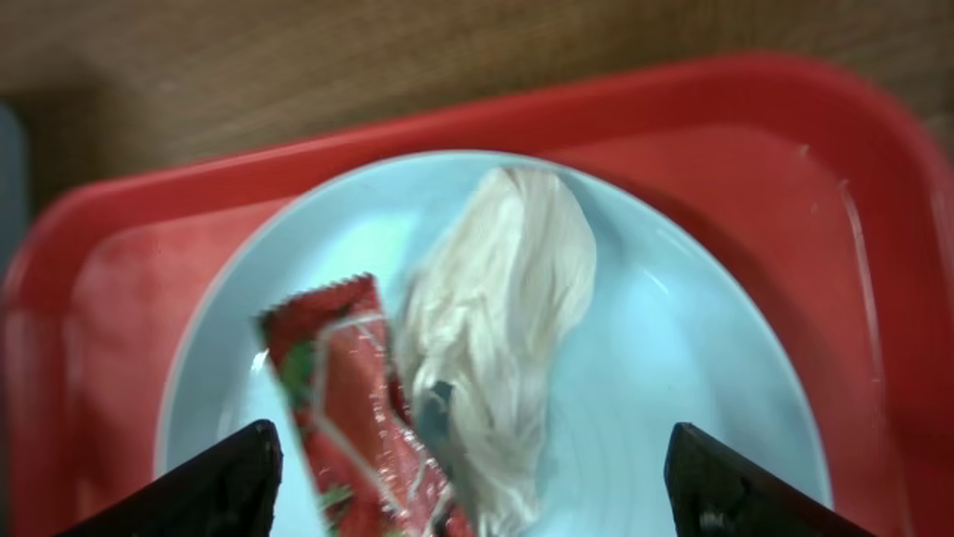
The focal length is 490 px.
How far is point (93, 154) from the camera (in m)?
0.197
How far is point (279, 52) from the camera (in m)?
0.181
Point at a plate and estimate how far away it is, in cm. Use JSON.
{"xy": [701, 372], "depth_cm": 12.7}
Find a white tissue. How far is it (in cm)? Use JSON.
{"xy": [500, 322], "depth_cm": 12.3}
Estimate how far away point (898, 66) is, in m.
0.132
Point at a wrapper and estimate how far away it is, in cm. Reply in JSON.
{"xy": [351, 418], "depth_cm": 12.5}
